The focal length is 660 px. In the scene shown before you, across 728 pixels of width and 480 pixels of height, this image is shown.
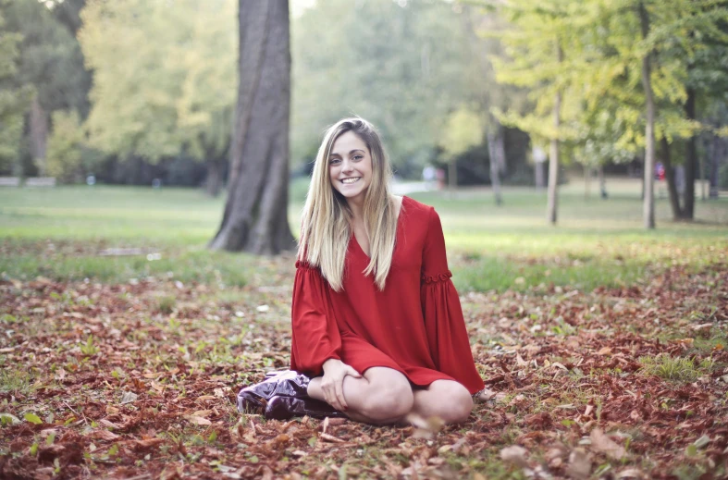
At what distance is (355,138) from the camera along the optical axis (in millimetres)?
3781

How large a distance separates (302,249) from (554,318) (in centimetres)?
308

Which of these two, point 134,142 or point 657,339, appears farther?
point 134,142

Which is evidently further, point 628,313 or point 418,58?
point 418,58

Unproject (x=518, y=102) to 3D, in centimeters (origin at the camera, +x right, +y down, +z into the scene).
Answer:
(680, -606, 2905)

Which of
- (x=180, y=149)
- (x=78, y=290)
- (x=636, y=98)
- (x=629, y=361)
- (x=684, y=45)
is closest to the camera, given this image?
(x=629, y=361)

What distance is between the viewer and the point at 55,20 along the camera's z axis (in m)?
42.6

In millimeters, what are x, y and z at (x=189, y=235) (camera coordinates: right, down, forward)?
(-3744, -99, 14141)

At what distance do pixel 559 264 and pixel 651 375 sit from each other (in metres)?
4.72

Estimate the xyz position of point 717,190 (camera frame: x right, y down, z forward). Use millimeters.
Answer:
(6417, -890, 11992)

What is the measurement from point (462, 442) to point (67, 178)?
44682 mm

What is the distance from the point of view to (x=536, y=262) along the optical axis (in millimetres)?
9188

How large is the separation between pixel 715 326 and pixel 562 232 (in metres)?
9.26

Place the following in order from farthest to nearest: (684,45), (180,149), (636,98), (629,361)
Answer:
(180,149), (636,98), (684,45), (629,361)

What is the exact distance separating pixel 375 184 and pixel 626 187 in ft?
92.6

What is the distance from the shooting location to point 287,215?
448 inches

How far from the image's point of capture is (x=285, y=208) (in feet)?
36.8

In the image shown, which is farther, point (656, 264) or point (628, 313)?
point (656, 264)

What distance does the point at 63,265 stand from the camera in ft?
29.4

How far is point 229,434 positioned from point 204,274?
5.74m

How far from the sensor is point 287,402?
12.1 ft

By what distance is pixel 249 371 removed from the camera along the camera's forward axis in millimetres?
4875

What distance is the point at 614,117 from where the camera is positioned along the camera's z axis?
53.7 feet
